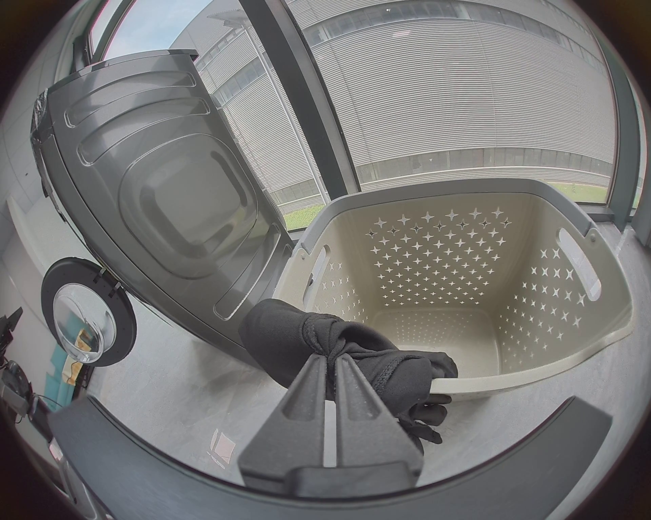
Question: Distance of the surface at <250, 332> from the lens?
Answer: 0.118m.

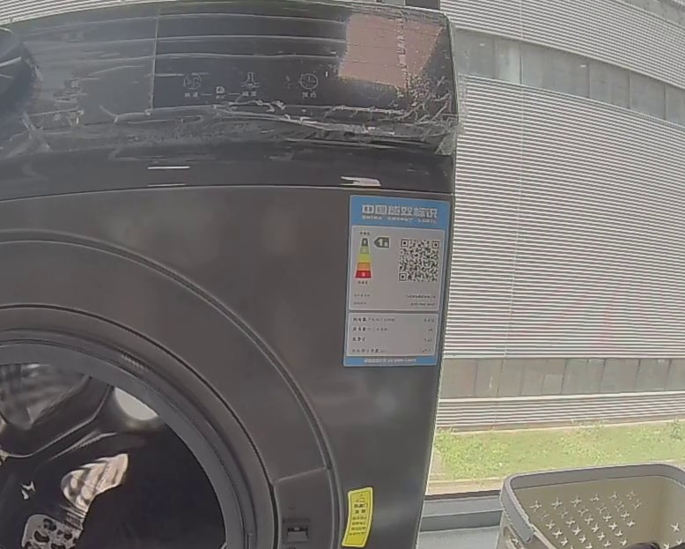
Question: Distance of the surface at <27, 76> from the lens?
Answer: 0.240m.

